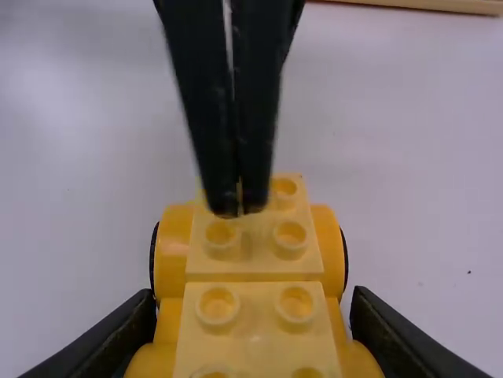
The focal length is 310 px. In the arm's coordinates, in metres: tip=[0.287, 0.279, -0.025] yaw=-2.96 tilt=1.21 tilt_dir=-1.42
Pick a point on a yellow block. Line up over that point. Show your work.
Yellow block: pixel (255, 268)
Where the gripper would land: (254, 305)
Gap right in the picture ≈ -0.001 m
Gap up in the picture ≈ -0.002 m
Picture right, in the arm's axes = (cos(yaw), sin(yaw)) = (cos(-2.96), sin(-2.96)) = (-0.984, -0.181)
Picture up, in the arm's axes = (-sin(yaw), cos(yaw)) = (0.181, -0.984)
Move = gap right × picture right + gap up × picture up = -0.001 × (-0.984, -0.181) + (-0.002) × (0.181, -0.984) = (0.001, 0.002) m
New position = tip + move = (0.287, 0.279) + (0.001, 0.002) = (0.288, 0.281) m
Length of the move = √(0.001² + 0.002²) = 0.002 m
Lined up before the move (within 0.02 m)? 0.002 < 0.02, so yes
